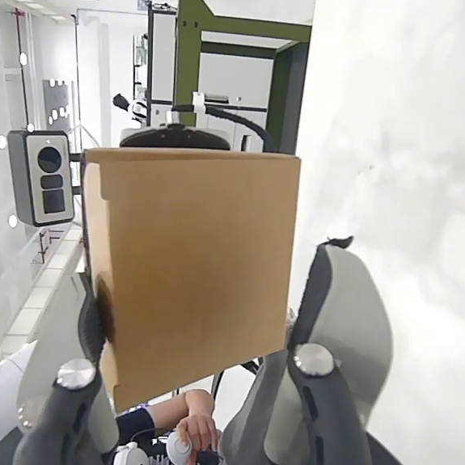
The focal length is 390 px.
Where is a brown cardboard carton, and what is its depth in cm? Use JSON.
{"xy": [192, 235], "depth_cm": 12.4}
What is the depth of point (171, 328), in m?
0.129
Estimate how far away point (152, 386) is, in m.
0.131
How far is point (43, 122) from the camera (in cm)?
562.8
